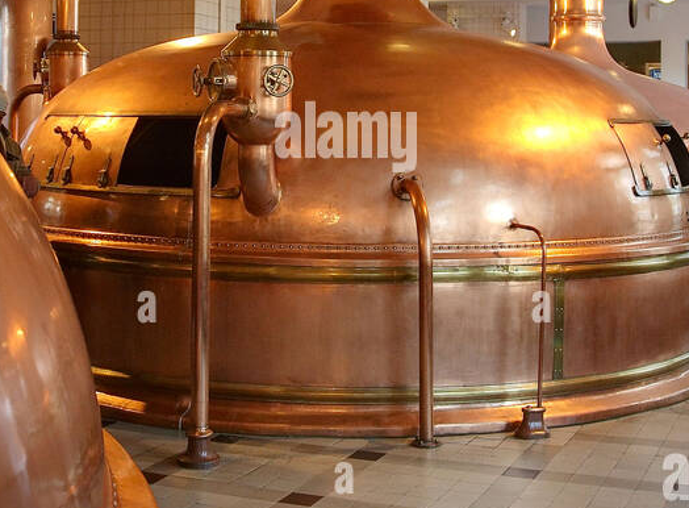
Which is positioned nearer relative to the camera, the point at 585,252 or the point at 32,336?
the point at 32,336

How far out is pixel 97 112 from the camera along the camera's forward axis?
672cm

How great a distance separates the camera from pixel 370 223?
599 centimetres

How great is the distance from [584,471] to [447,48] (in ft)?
8.10

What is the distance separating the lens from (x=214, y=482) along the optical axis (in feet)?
17.3

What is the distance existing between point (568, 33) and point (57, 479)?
40.8 feet

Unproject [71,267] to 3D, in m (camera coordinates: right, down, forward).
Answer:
(-1.44, 0.07, 6.48)

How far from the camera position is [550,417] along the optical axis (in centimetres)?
619

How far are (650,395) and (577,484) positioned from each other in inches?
60.8

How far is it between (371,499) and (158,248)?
1.88 meters

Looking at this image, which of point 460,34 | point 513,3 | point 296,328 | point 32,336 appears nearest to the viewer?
point 32,336

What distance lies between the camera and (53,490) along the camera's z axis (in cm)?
171

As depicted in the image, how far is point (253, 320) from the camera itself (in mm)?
6053

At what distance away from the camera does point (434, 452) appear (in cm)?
574

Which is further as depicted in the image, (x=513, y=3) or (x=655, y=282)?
(x=513, y=3)

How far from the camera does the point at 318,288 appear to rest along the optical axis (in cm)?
597

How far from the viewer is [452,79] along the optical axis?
6375mm

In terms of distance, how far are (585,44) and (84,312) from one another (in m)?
8.47

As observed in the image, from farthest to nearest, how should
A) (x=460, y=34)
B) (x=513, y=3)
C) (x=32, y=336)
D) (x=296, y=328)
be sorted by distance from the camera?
(x=513, y=3), (x=460, y=34), (x=296, y=328), (x=32, y=336)

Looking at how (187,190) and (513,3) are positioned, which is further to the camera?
(513,3)

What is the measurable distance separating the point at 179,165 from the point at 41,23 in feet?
29.7

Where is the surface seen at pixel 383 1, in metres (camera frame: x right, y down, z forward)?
(0.23, -1.46, 7.06)

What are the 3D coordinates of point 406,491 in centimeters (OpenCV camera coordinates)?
(26, 98, 513)
